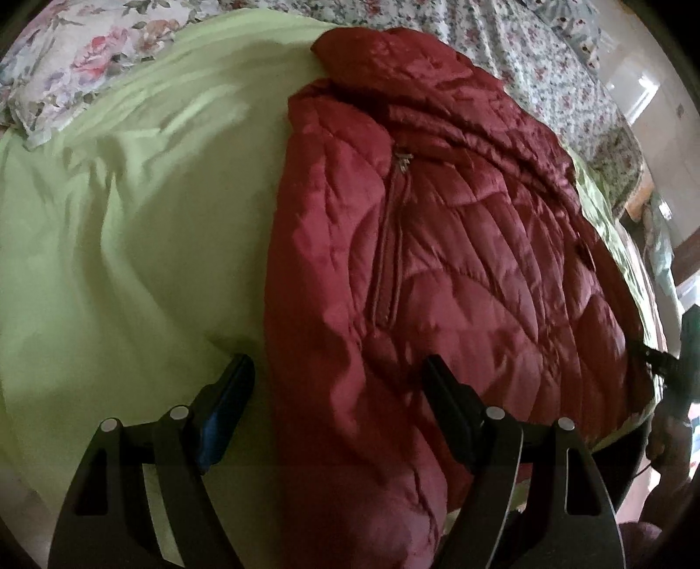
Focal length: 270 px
**Camera distance of pixel (514,213) in inches?**
8.6

**what is distance between pixel (293,233) and pixel (271,134)
(in inches)**
5.7

**How far away does pixel (379,284) sit from the point where this was shot in inches?**
5.5

**pixel (154,170) or pixel (293,233) nearer to camera**
pixel (293,233)

